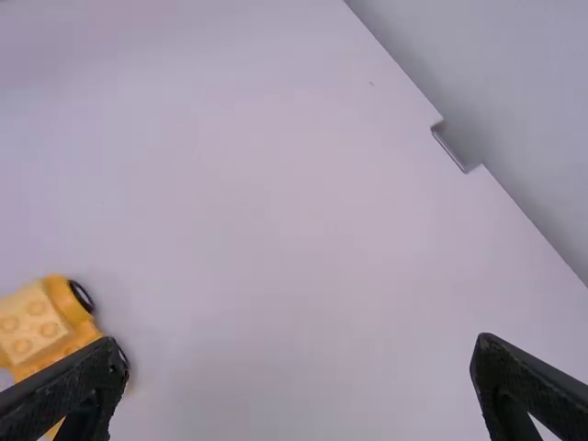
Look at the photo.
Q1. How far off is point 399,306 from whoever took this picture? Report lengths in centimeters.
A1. 32

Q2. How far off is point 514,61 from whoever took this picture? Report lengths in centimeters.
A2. 35

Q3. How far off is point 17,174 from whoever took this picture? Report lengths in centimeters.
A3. 28

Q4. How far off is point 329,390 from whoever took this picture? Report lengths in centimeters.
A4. 28

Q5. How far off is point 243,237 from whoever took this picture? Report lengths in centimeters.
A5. 31

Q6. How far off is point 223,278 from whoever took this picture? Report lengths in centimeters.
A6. 29

